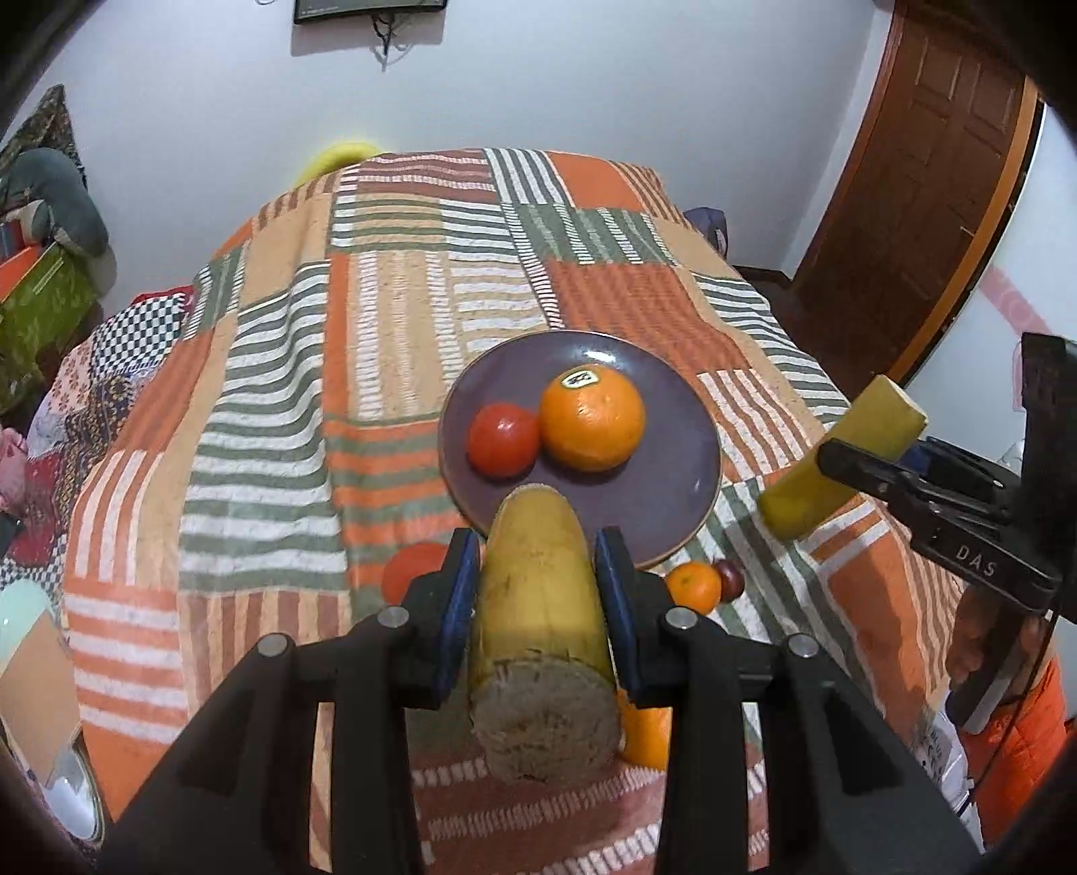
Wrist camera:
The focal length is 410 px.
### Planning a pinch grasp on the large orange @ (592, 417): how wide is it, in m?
0.065

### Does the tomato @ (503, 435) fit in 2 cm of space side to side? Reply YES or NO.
NO.

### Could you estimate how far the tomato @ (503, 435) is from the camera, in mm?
239

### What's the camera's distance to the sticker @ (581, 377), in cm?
24.7

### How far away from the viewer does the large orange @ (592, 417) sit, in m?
0.240

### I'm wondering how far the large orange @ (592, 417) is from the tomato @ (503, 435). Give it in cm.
5.3

